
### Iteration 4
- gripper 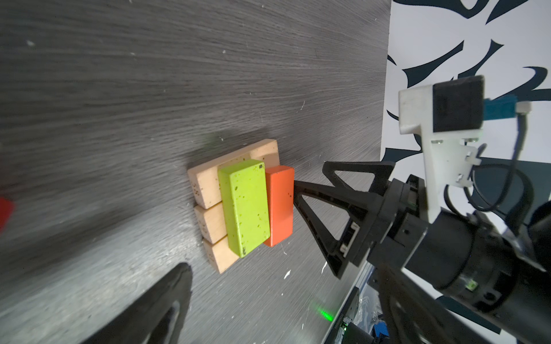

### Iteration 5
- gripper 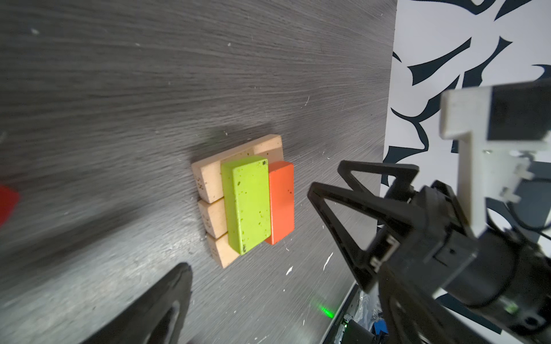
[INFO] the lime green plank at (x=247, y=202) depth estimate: 12.9 cm
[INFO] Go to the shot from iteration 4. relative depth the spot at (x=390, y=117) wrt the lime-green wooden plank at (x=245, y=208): 38.2 cm
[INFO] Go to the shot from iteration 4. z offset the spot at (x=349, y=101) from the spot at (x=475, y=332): 25.2 cm
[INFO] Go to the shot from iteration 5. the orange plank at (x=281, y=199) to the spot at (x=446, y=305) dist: 68.9 cm
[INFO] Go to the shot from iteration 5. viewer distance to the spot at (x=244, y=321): 18.9 cm
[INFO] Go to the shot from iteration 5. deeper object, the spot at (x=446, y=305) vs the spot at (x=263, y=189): the spot at (x=446, y=305)
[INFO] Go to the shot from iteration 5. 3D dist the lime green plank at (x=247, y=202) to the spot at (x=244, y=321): 13.6 cm
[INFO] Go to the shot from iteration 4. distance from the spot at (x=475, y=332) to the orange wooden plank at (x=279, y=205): 11.5 cm
